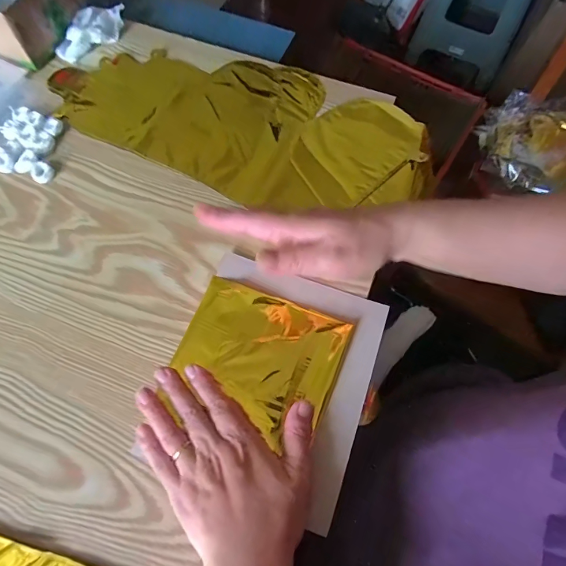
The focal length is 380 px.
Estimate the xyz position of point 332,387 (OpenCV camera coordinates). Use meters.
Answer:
(0.043, 0.091, 0.328)

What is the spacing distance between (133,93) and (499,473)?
52.0cm

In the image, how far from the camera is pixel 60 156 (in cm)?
42.5

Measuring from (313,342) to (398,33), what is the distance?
6.227 feet

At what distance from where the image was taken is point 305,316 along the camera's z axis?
345 millimetres

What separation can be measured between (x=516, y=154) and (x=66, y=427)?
82.1cm

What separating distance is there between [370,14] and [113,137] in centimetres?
160.0

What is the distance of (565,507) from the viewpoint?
0.18 metres

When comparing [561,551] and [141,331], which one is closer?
[561,551]

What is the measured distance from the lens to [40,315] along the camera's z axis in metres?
0.35

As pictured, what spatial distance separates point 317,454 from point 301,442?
0.102 ft

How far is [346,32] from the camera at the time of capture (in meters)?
1.70

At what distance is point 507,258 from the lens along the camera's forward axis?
0.31 metres

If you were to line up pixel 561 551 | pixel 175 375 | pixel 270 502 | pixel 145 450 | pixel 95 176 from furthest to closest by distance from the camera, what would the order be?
1. pixel 95 176
2. pixel 175 375
3. pixel 145 450
4. pixel 270 502
5. pixel 561 551

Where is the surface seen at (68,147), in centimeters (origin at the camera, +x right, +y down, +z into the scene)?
(-24.4, -15.4, 43.0)

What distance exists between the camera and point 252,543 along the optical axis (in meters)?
0.24

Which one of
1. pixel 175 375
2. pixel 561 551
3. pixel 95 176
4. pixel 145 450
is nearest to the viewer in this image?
pixel 561 551

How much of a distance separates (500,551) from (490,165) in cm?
69.6

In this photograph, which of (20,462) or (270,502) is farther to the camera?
(20,462)

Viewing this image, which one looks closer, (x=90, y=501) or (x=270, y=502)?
(x=270, y=502)

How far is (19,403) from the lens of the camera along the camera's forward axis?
31.9 centimetres

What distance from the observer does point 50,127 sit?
0.43m

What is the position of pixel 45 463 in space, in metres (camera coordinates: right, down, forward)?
(-0.189, 0.143, 0.300)
